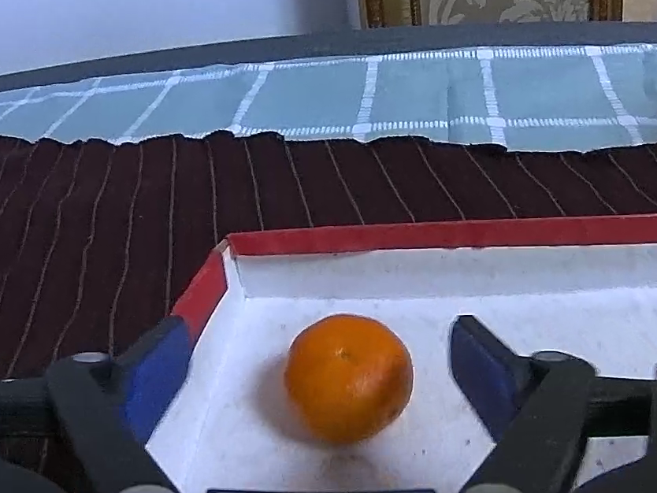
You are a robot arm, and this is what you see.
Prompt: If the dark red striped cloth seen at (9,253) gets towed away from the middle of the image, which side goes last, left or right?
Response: Right

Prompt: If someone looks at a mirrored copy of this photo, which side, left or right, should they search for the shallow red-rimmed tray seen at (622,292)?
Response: Left

